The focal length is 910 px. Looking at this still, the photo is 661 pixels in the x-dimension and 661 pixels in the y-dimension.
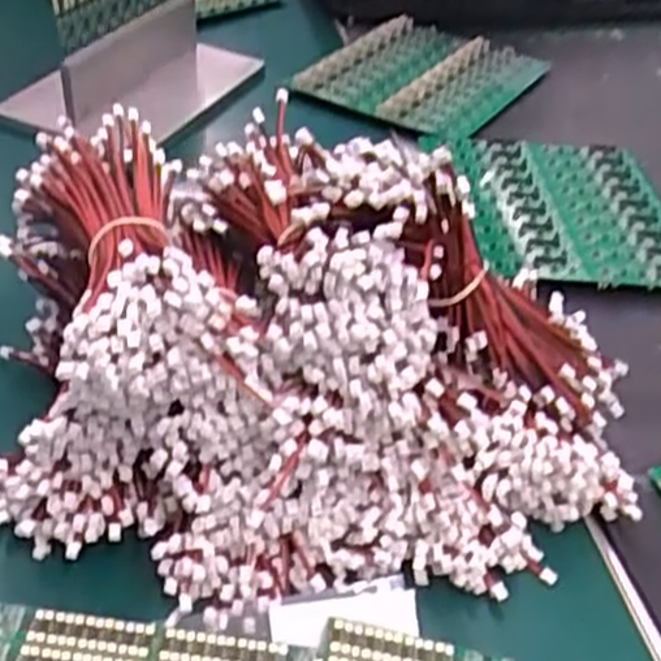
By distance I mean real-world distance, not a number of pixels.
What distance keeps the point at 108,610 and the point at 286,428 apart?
0.384 ft

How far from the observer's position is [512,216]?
24.79 inches

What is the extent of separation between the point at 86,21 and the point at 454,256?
1.207ft

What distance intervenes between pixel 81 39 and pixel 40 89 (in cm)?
10.0

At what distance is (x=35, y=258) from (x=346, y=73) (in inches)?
15.99

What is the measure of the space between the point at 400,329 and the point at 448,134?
0.372 meters

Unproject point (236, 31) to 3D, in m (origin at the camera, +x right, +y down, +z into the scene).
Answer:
(-0.088, -0.278, 0.865)

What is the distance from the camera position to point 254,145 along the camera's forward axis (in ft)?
1.534

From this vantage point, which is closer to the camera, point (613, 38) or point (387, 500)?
point (387, 500)

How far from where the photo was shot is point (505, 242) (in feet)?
1.977

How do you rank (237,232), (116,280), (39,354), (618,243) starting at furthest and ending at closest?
(618,243) > (39,354) > (237,232) > (116,280)

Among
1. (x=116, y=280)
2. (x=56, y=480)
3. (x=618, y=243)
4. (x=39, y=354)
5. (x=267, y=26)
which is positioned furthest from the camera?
(x=267, y=26)

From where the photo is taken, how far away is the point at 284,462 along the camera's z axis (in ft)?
1.233

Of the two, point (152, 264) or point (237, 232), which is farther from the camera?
point (237, 232)

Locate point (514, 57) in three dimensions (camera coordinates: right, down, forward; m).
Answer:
(0.166, -0.245, 0.835)

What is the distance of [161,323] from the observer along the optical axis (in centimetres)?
35.4

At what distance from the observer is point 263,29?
88.2 cm

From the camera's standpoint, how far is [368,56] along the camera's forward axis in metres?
0.822

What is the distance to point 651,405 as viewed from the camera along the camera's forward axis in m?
0.511

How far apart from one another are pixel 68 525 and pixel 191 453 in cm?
6.8

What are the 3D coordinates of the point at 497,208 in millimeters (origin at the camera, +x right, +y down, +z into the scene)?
(116, -84, 638)

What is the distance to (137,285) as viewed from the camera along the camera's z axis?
36.1 centimetres

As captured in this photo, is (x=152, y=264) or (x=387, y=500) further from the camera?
(x=387, y=500)
